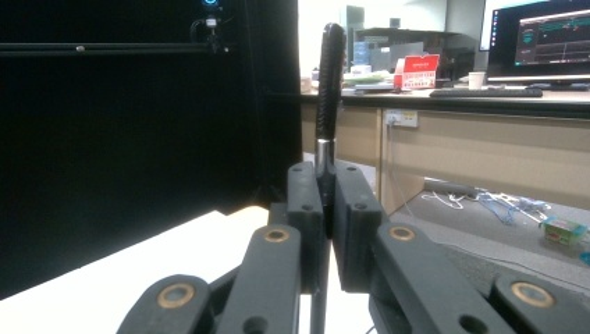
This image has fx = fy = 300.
The image puts the spot at (228, 103) at a depth of 144.4 cm.
The image puts the spot at (348, 267) at a depth of 8.0 cm.
The image puts the spot at (390, 212) at a depth of 182.8 cm.
The image puts the spot at (45, 284) at a depth of 43.6 cm.
